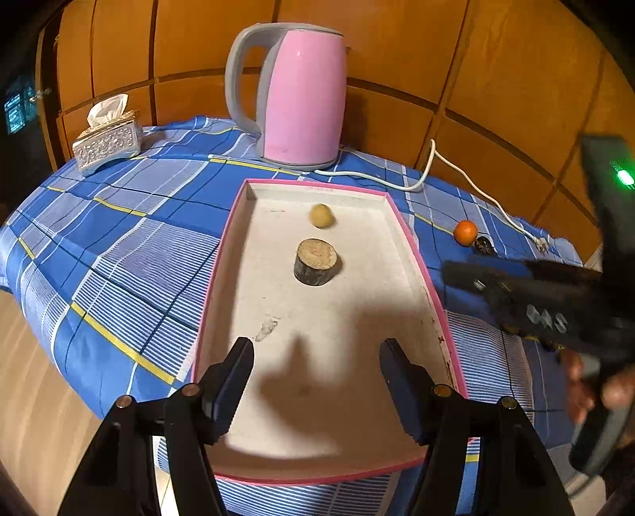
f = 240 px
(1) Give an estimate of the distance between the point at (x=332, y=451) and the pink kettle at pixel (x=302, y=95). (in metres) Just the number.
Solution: 0.397
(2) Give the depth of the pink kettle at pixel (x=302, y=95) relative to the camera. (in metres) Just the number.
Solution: 0.273
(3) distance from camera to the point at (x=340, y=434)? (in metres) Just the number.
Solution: 0.143
